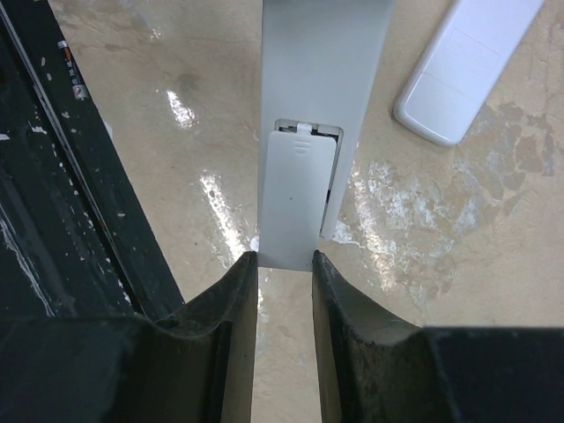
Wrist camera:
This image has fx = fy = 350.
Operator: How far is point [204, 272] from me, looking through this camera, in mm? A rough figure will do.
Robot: 281 millimetres, roughly.
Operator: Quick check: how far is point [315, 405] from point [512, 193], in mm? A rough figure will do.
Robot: About 242 millimetres.
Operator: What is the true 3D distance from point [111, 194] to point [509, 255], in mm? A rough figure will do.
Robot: About 324 millimetres.
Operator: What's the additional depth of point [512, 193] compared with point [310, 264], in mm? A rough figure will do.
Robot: By about 121 millimetres.
